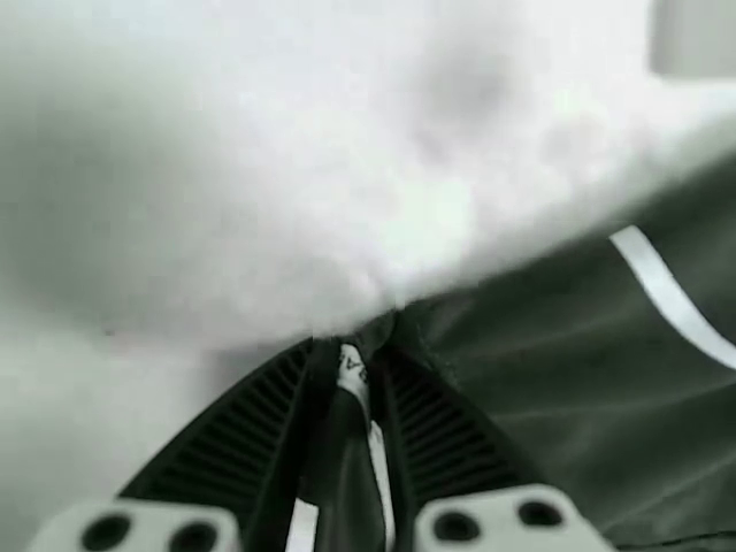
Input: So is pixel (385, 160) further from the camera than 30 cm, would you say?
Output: no
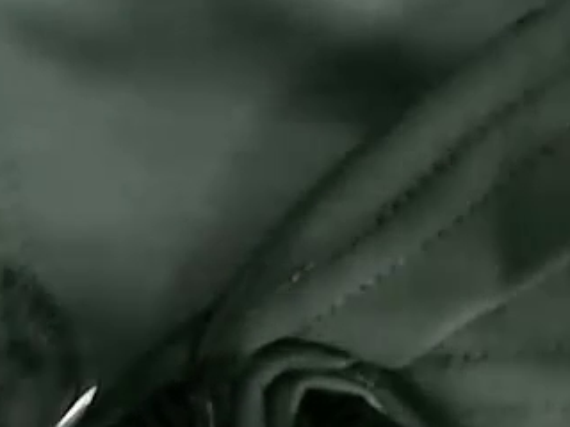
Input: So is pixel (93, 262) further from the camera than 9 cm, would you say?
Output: yes
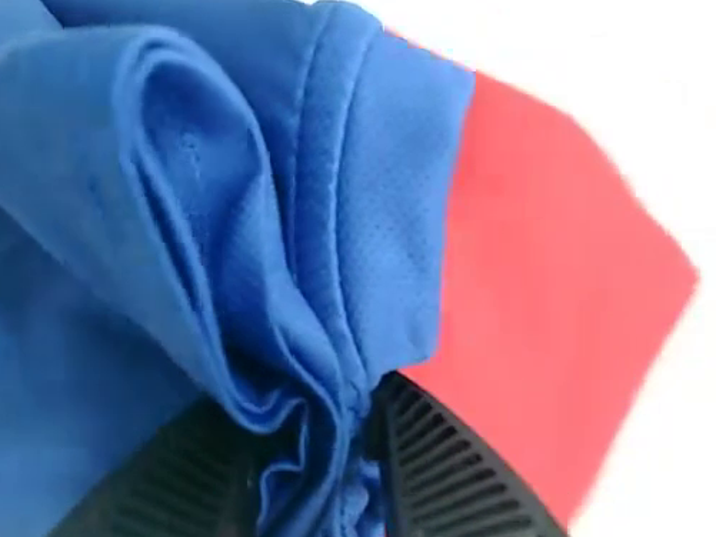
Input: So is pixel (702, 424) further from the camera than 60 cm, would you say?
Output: no
